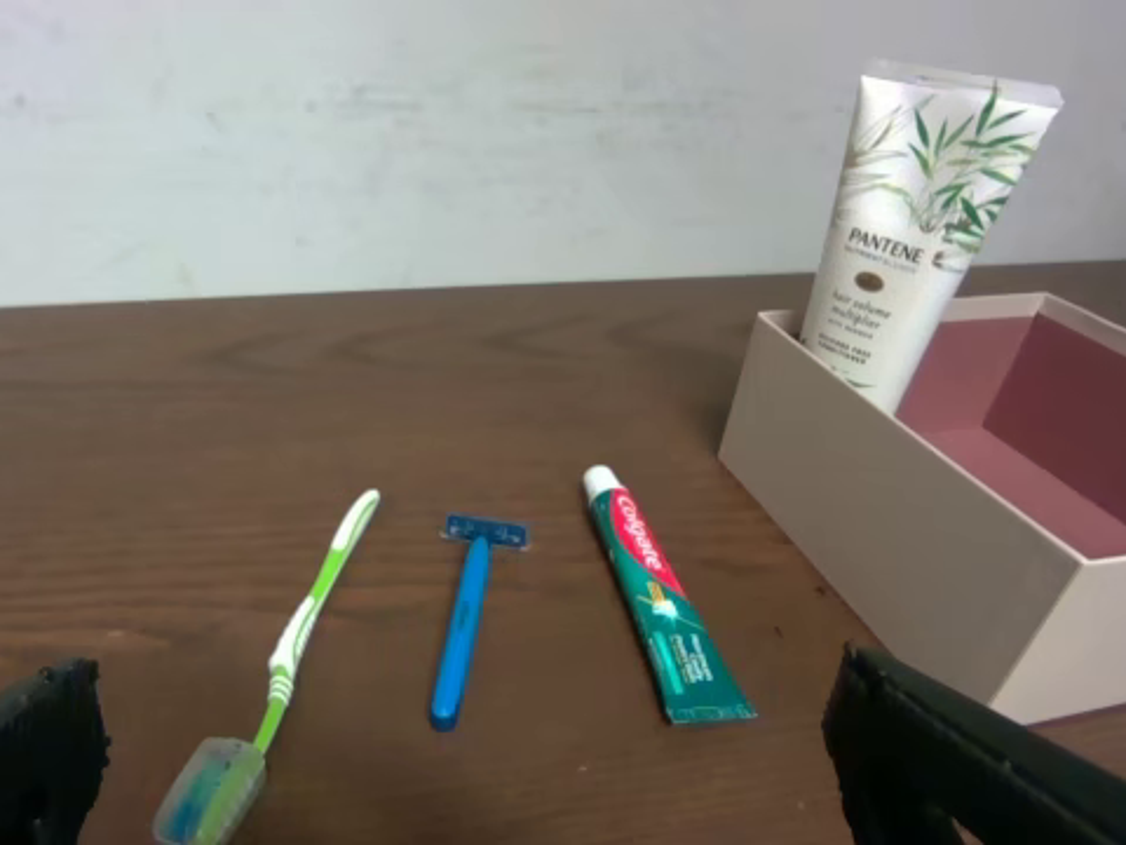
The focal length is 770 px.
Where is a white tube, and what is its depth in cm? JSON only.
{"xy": [948, 127], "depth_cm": 29.3}
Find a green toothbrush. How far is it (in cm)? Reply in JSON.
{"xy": [219, 782], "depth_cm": 24.7}
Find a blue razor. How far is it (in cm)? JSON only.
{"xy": [484, 531], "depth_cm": 36.5}
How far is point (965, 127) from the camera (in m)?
0.29
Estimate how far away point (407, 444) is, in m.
0.44
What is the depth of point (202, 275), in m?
0.58
